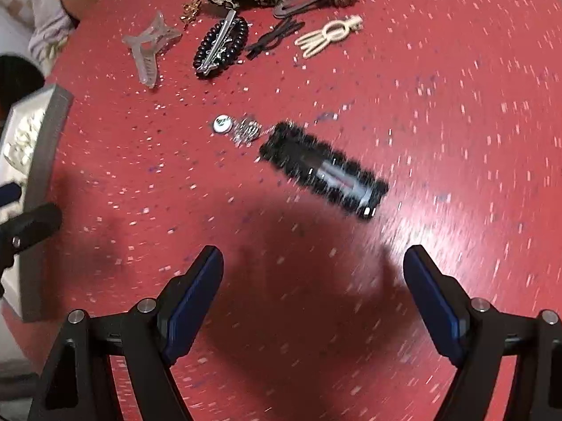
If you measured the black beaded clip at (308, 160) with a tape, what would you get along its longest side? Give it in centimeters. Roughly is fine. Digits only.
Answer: 8
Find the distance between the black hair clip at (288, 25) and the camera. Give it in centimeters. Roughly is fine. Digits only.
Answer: 20
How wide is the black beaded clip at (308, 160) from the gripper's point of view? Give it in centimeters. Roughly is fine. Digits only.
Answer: 3
